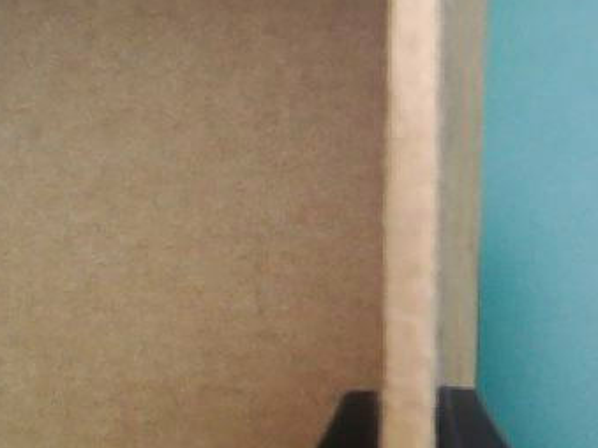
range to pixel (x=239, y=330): 18.4 centimetres
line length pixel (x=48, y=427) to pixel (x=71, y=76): 7.4 centimetres
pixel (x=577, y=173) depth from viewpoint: 32.7 centimetres
